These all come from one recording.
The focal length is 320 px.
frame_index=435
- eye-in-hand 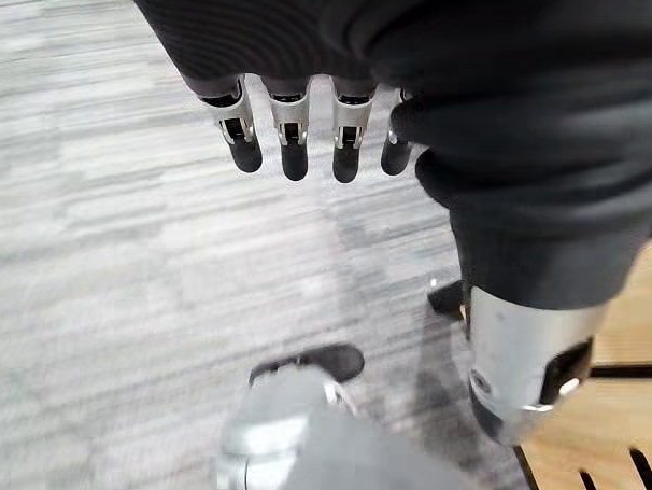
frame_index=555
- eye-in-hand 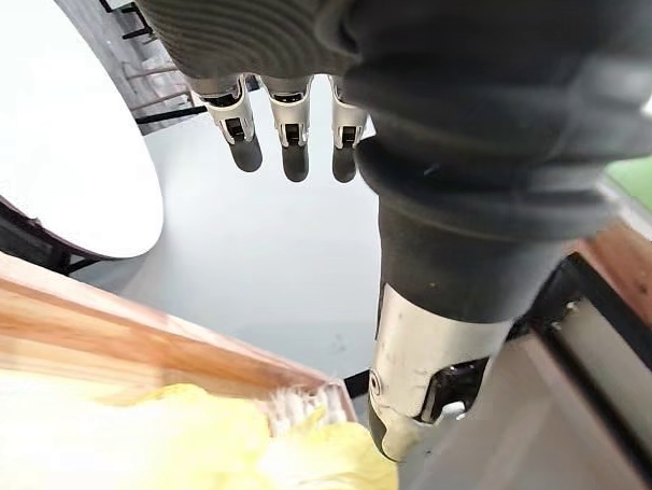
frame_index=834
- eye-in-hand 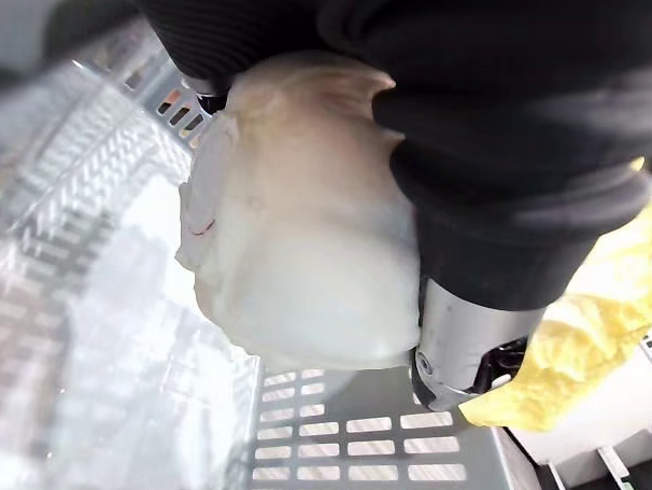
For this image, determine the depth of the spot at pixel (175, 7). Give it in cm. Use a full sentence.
From the viewpoint of this photo, the spot at pixel (175, 7) is 7.3 cm away.
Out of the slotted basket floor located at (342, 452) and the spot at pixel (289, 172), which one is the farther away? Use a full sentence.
Of the slotted basket floor located at (342, 452) and the spot at pixel (289, 172), the one farther from the camera is the slotted basket floor located at (342, 452).
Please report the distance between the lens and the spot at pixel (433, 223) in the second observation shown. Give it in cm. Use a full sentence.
From where the picture was taken, the spot at pixel (433, 223) in the second observation shown is about 6.0 cm away.
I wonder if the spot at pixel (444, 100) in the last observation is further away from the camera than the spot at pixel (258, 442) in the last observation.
No
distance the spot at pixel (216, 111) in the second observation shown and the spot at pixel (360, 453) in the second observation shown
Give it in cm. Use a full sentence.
A straight line from the spot at pixel (216, 111) in the second observation shown to the spot at pixel (360, 453) in the second observation shown would be 25.4 cm long.
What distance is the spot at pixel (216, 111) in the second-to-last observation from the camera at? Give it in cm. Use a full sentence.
Along the camera's viewing axis, the spot at pixel (216, 111) in the second-to-last observation is 13.8 cm out.
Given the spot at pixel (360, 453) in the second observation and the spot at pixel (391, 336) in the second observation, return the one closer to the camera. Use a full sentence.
Between the spot at pixel (391, 336) in the second observation and the spot at pixel (360, 453) in the second observation, the nearer to the camera turns out to be the spot at pixel (391, 336) in the second observation.
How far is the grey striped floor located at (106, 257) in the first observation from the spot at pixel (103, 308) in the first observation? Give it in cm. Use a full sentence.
Going straight from the grey striped floor located at (106, 257) in the first observation to the spot at pixel (103, 308) in the first observation covers 9.8 cm.
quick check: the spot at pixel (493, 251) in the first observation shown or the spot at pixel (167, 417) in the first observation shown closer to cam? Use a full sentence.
In the depth comparison of the spot at pixel (493, 251) in the first observation shown and the spot at pixel (167, 417) in the first observation shown, the closer one is the spot at pixel (493, 251) in the first observation shown.
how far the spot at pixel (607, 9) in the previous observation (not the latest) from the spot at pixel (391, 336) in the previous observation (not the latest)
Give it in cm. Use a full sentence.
The spot at pixel (607, 9) in the previous observation (not the latest) and the spot at pixel (391, 336) in the previous observation (not the latest) sit about 7.3 cm from each other.
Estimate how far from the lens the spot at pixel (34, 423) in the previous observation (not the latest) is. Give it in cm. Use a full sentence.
The z-distance from the camera to the spot at pixel (34, 423) in the previous observation (not the latest) is 11.9 cm.
